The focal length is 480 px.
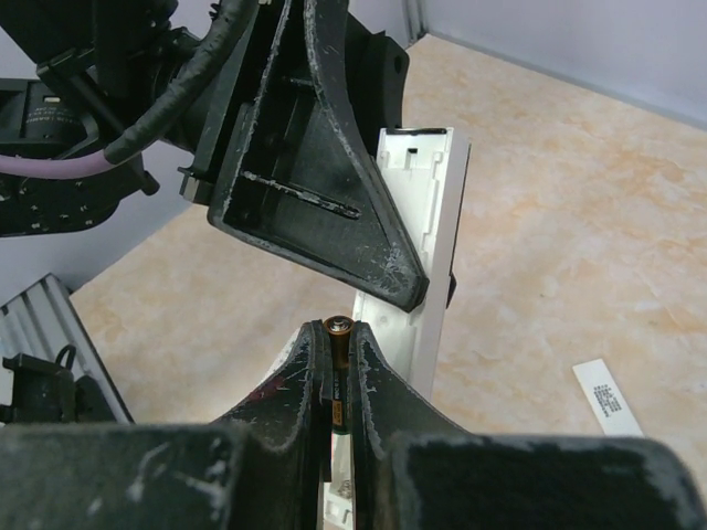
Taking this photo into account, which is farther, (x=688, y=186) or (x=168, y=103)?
(x=688, y=186)

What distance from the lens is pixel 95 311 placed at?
2.027 ft

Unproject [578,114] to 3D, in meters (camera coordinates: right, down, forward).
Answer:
(0.297, -0.199, 0.627)

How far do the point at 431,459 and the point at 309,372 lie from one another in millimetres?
71

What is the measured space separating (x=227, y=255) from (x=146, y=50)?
0.420 meters

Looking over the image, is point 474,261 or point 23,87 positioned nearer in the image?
point 23,87

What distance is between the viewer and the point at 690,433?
38.5cm

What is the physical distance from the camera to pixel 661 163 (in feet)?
1.804

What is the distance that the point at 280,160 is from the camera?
186 millimetres

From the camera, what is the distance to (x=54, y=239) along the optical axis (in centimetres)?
66.4

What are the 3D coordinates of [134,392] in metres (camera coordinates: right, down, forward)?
(-0.246, 0.143, 0.533)

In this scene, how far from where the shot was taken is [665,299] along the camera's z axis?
17.92 inches

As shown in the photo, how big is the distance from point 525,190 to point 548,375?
0.236 metres

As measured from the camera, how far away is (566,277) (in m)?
0.493

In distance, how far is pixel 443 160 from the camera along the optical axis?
163 millimetres

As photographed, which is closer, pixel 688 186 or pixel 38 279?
pixel 688 186

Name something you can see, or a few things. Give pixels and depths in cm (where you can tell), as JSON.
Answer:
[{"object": "battery", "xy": [336, 358]}, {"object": "remote", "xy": [426, 221], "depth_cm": 16.4}]

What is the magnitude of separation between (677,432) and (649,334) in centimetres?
9.0
